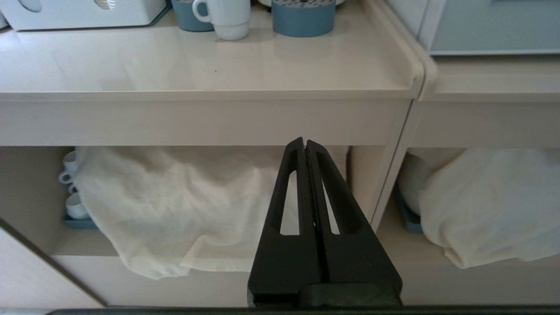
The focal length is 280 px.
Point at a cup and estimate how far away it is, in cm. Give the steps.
Pixel: (228, 15)
Opposite edges: (199, 20), (249, 20)
Span in pixels = 249 - 199 = 50 px
True span: about 8.5 cm
Distance from the camera = focal length * true span / span in pixels = 280 * 8.5 / 50 = 47.6 cm
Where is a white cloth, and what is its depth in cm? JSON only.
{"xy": [176, 199], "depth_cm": 69.5}
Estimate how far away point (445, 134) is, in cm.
42.5
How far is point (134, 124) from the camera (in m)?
0.42
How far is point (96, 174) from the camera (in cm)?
71.0
